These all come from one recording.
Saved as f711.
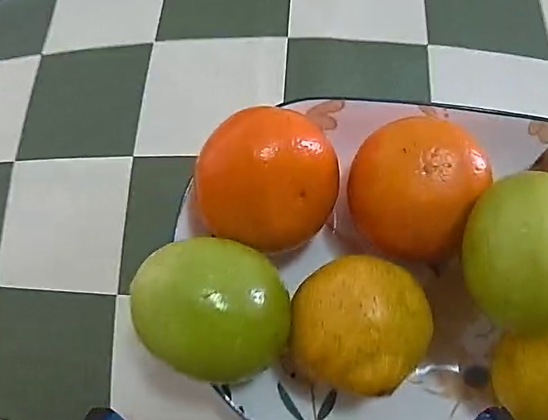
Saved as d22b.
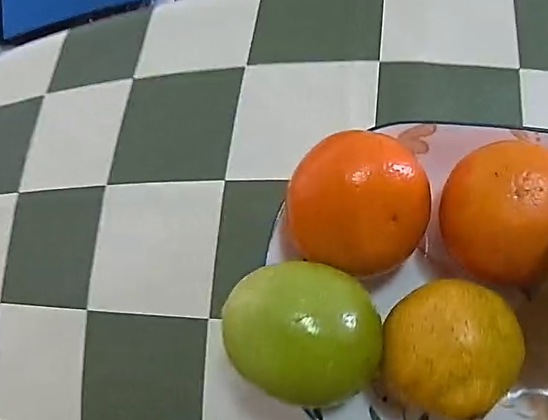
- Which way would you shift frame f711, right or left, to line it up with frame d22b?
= right
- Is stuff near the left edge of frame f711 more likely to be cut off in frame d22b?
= no
